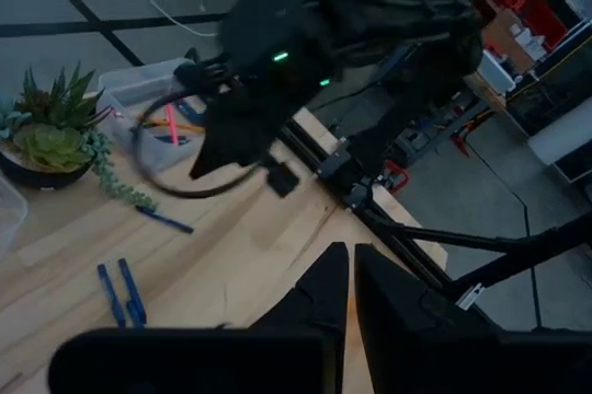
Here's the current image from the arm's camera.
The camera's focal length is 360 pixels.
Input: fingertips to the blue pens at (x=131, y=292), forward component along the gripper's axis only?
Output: 27.2cm
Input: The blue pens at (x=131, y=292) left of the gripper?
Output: yes
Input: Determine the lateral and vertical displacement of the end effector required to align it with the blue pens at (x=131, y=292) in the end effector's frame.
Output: left: 24.6cm / down: 20.0cm
